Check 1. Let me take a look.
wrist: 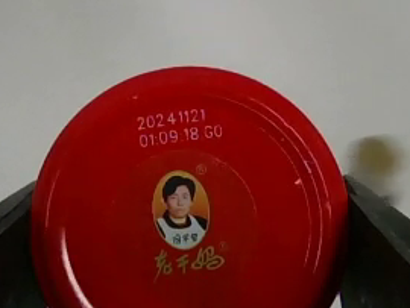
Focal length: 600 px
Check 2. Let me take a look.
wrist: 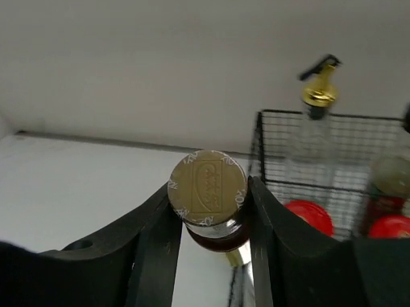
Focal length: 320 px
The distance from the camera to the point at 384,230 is 32.2 cm.
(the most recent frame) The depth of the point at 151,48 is 58.4 cm.
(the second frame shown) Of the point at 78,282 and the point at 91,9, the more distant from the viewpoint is the point at 91,9.
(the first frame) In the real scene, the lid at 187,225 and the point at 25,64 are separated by 50.2 cm, point to point.
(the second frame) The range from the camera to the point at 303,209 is 35.4 cm.
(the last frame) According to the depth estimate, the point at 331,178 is 36.1 cm from the camera.
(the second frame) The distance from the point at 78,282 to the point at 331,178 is 35.2 cm.
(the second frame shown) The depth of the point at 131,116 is 72.5 cm.
